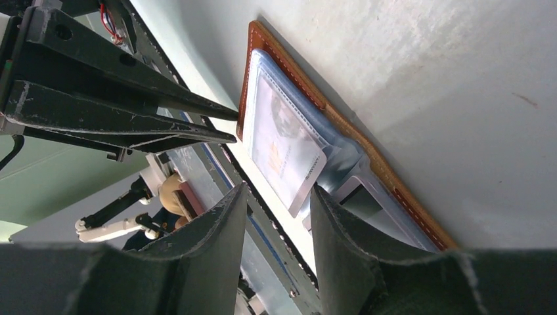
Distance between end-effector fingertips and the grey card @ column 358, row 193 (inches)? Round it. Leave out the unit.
2
